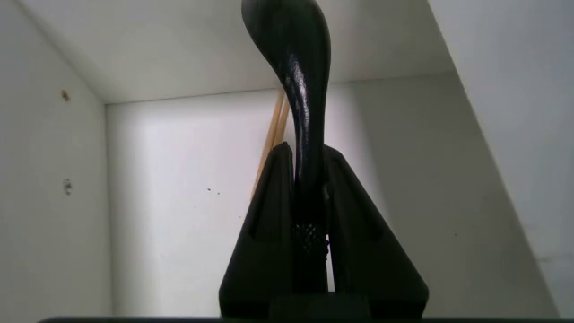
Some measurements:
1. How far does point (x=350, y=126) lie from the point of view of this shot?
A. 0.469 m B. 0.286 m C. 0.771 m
B.
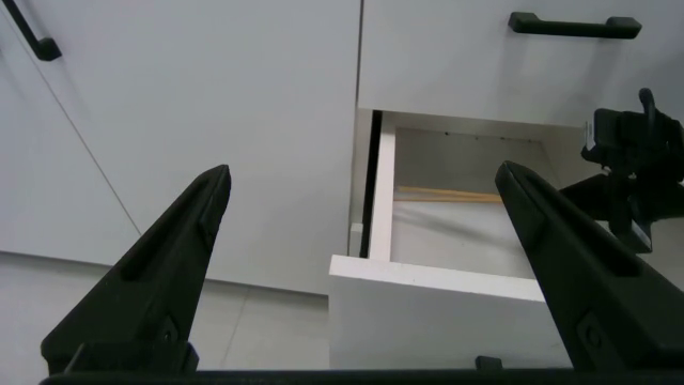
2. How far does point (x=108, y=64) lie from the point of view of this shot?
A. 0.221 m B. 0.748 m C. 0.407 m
C.
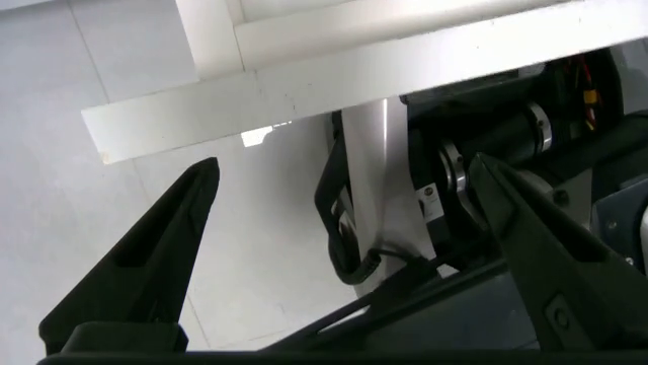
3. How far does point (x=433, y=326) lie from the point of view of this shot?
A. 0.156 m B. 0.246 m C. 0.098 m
B.
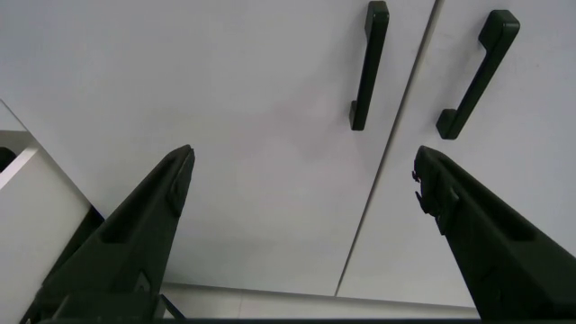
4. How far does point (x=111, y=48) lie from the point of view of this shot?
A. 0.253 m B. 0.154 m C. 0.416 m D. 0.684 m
A.
